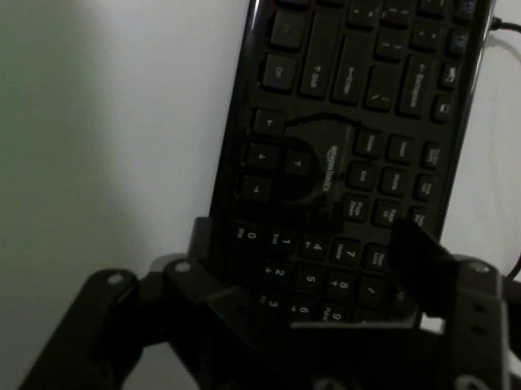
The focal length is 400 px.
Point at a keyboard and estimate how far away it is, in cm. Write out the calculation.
Pixel: (359, 66)
Edge pixels: (226, 129), (454, 173)
Apparent size = sqrt((454 - 226)^2 + (173 - 129)^2) = 232 px
True size ≈ 13.4 cm
Depth = focal length * true size / apparent size = 400 * 13.4 / 232 = 23.1 cm
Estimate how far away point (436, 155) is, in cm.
22.7
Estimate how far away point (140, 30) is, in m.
0.229
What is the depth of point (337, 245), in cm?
23.1
